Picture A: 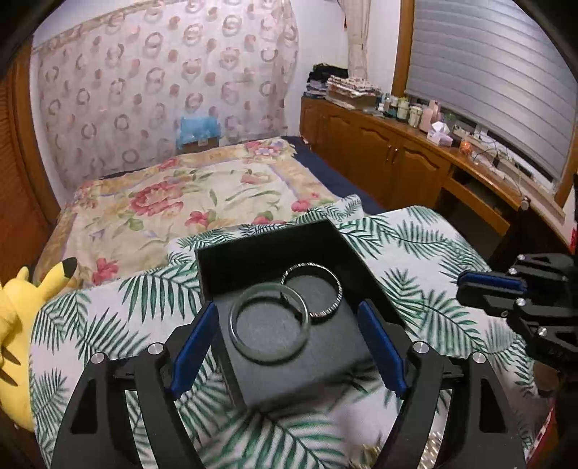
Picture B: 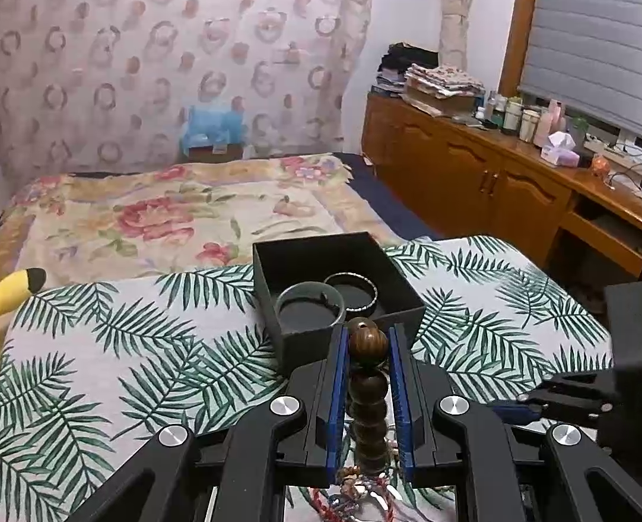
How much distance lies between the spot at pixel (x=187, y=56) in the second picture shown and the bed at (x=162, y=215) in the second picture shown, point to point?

116 centimeters

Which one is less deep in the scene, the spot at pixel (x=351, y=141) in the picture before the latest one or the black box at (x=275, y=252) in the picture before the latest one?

the black box at (x=275, y=252) in the picture before the latest one

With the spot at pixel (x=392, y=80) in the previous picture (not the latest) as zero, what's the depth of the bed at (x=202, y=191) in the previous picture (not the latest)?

-42 centimeters

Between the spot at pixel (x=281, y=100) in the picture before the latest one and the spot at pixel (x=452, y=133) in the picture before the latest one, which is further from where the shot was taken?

the spot at pixel (x=281, y=100) in the picture before the latest one

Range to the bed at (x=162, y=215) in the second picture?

109 centimeters

